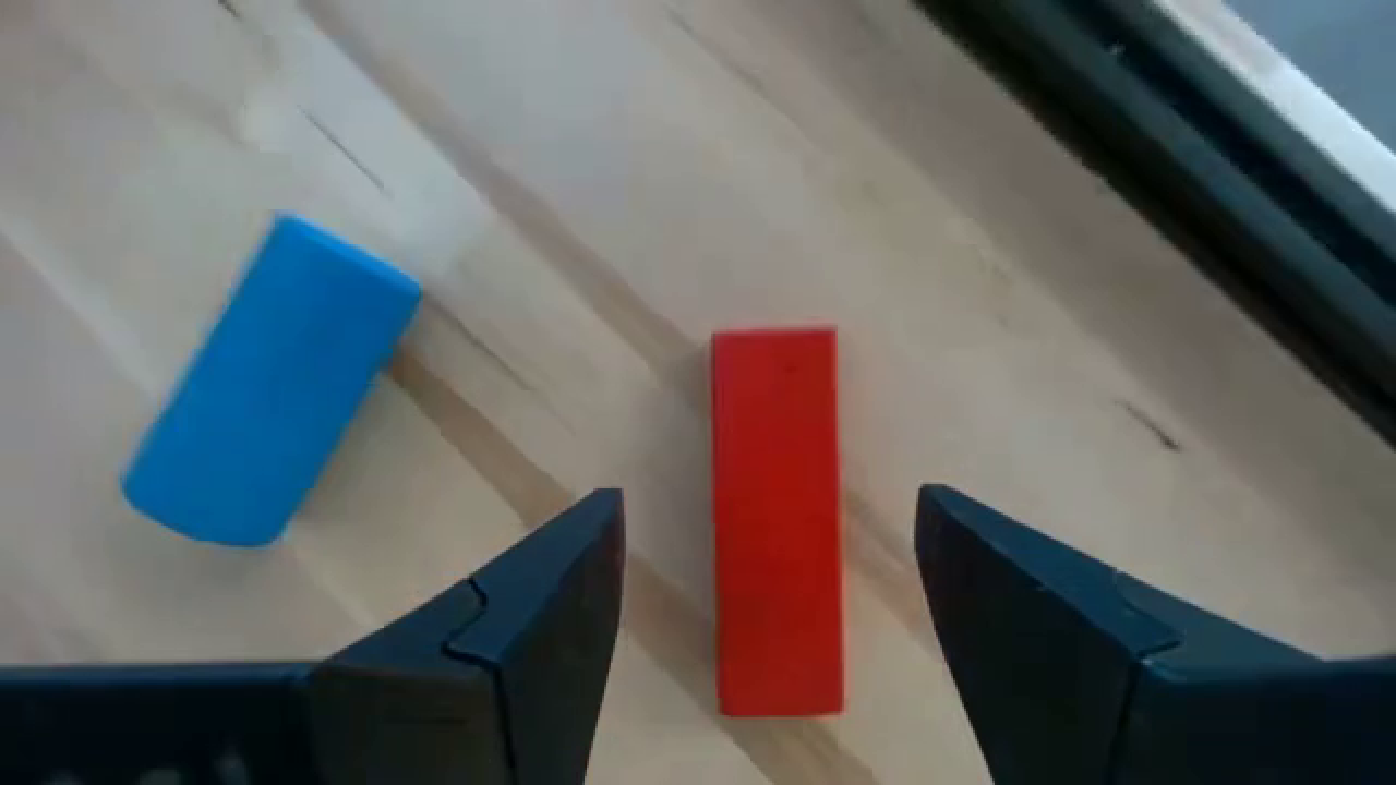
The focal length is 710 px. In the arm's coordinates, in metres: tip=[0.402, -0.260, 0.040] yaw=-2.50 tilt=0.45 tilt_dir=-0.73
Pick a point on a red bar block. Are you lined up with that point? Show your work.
Red bar block: pixel (777, 524)
Where the gripper would land: (776, 501)
Offset right in the image ≈ 0.000 m
Offset up in the image ≈ -0.005 m
Image right, in the arm's axes = (cos(yaw), sin(yaw)) = (cos(-2.50), sin(-2.50)) = (-0.801, -0.598)
Image up, in the arm's axes = (-sin(yaw), cos(yaw)) = (0.598, -0.801)
Move = offset right × image right + offset up × image up = 0.000 × (-0.801, -0.598) + (-0.005) × (0.598, -0.801) = (-0.003, 0.004) m
Goal = tip + move = (0.402, -0.260) + (-0.003, 0.004) = (0.399, -0.256) m
Length of the move = √((-0.003)² + 0.004²) = 0.005 m
Lined up (within 0.02 m)? 0.005 < 0.02, so yes
